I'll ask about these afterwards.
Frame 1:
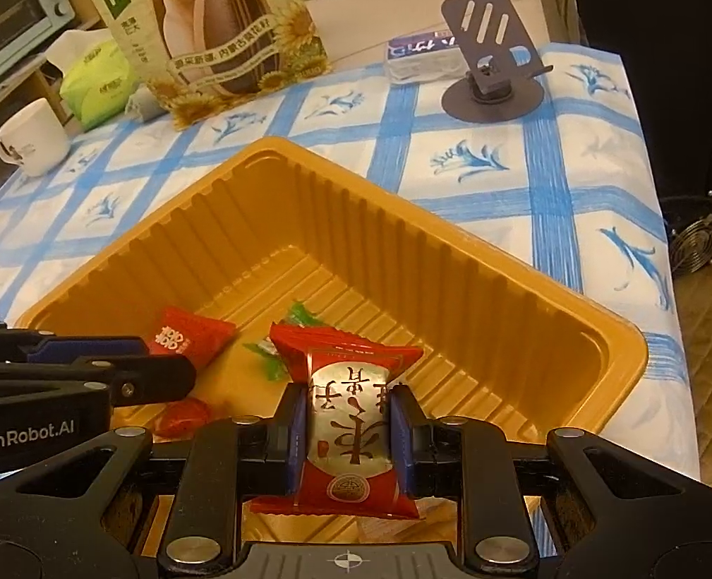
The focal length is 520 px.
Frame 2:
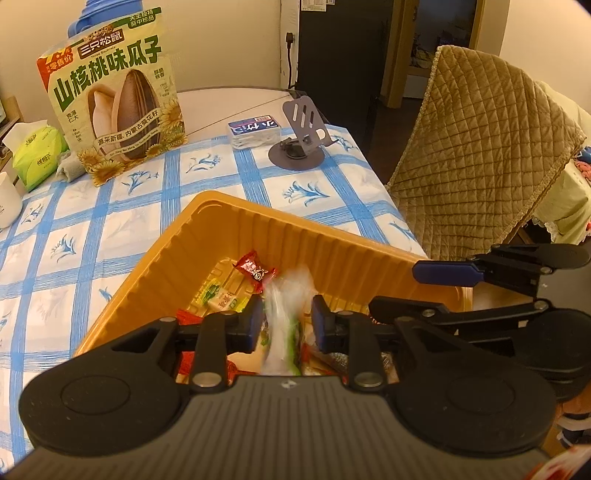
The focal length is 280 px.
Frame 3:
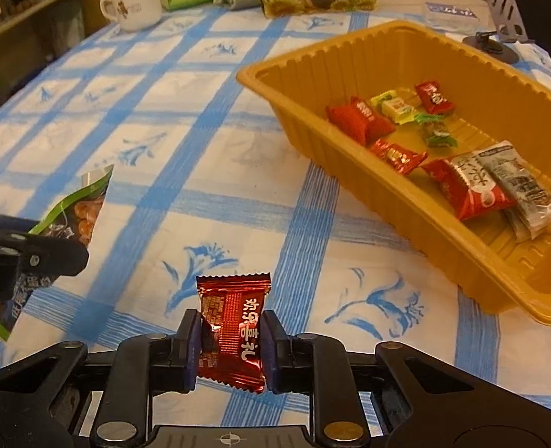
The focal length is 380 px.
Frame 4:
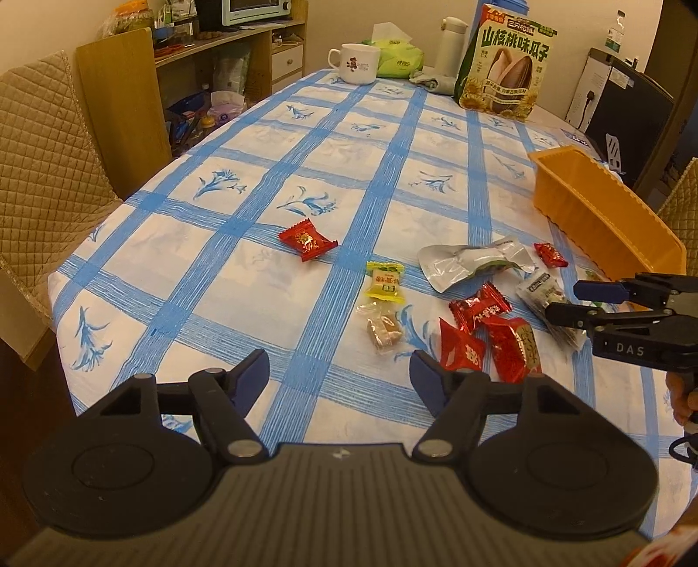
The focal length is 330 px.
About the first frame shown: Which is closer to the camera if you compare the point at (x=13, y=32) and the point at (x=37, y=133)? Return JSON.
{"result": "point at (x=37, y=133)"}

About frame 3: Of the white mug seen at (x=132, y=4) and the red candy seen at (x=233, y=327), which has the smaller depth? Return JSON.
{"result": "red candy"}

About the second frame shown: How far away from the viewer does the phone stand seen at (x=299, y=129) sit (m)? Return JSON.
{"result_m": 0.366}

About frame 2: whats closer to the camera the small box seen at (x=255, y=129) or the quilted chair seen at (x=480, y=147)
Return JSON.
{"result": "small box"}

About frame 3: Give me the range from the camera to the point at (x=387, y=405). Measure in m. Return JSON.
{"result_m": 0.076}

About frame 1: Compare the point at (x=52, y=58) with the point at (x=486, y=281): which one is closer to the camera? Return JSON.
{"result": "point at (x=486, y=281)"}

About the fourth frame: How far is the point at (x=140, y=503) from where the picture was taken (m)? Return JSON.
{"result_m": 0.038}

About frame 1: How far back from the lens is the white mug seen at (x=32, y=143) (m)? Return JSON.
{"result_m": 0.579}

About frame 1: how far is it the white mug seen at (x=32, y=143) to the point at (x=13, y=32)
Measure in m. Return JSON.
{"result_m": 0.841}

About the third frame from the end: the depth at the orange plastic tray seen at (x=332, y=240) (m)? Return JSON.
{"result_m": 0.237}

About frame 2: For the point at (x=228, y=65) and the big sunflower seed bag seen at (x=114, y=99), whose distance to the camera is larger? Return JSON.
{"result": "point at (x=228, y=65)"}

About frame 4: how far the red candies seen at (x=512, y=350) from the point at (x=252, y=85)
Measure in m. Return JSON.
{"result_m": 1.361}

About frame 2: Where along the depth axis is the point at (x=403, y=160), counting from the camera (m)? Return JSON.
{"result_m": 0.776}

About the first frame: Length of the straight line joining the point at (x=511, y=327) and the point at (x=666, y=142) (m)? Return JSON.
{"result_m": 0.838}

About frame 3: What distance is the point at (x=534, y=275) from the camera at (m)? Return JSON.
{"result_m": 0.221}

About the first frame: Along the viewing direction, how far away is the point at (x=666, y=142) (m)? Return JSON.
{"result_m": 0.827}

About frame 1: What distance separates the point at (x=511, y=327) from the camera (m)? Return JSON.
{"result_m": 0.220}

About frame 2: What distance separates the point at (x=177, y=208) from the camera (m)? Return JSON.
{"result_m": 0.348}

